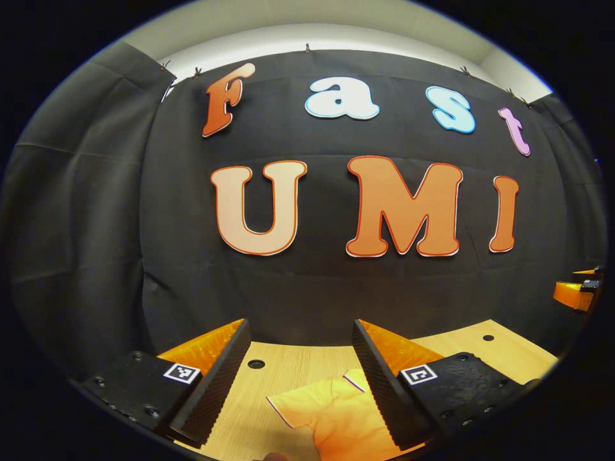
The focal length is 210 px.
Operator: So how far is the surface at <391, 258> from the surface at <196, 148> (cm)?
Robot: Approximately 77.1 centimeters.
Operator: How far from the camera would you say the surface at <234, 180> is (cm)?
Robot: Approximately 59.0 centimeters.
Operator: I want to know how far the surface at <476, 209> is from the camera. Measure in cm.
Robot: Approximately 45.3 centimeters.
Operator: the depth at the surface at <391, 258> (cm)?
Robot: Approximately 52.5 centimeters.
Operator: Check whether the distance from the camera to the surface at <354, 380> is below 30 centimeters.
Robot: No.
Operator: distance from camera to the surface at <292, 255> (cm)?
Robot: Approximately 57.5 centimeters.
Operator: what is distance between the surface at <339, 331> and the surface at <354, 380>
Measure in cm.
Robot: Approximately 21.1 centimeters.
